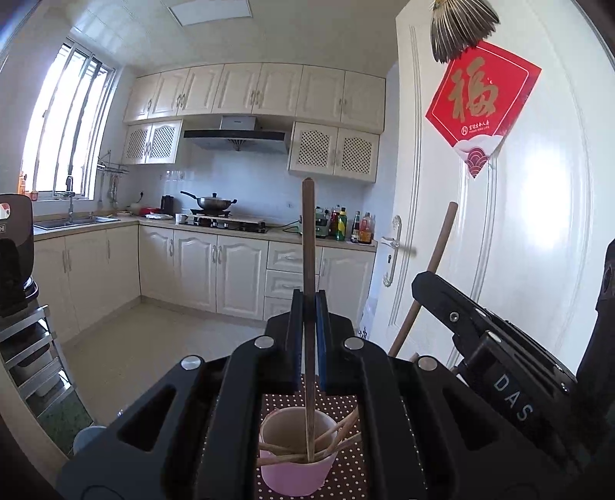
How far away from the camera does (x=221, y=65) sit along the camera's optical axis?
5.396 feet

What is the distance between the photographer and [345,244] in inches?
68.90

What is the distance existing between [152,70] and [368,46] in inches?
81.29

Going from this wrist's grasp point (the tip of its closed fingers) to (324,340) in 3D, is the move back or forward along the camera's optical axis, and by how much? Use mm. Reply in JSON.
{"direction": "back", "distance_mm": 50}

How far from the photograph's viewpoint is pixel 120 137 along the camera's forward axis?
1.702 metres

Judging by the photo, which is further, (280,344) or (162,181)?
(162,181)

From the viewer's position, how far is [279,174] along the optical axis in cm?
214.4

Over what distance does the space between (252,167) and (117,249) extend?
4.622 feet

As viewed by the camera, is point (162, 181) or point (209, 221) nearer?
point (209, 221)

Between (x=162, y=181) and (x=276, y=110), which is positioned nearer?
(x=276, y=110)

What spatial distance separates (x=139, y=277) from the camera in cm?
171.8

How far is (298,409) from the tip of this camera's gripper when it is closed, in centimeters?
16.3

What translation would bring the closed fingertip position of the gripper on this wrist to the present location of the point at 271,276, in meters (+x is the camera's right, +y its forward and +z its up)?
(-0.281, 1.617, -0.247)

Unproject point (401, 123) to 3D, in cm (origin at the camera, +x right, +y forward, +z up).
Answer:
(33.3, 75.1, 41.8)

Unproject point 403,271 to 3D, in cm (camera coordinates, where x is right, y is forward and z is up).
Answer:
(29.5, 70.7, -10.4)

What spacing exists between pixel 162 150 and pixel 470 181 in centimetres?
234.7

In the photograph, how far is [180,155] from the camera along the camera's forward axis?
1929 mm

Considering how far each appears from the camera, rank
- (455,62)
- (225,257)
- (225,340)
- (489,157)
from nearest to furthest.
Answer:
(489,157), (455,62), (225,340), (225,257)

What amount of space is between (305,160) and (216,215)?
885 mm

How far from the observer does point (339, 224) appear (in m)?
1.890

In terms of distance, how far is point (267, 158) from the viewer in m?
2.118

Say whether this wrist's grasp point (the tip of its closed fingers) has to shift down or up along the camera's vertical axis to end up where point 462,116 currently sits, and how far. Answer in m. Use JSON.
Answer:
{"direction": "up", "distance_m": 0.337}

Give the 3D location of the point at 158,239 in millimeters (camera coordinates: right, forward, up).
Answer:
(-1246, 1686, -12)

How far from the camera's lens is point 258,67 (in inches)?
65.71

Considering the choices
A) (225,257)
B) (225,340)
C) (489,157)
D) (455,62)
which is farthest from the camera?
(225,257)

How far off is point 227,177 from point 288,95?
3.089 feet
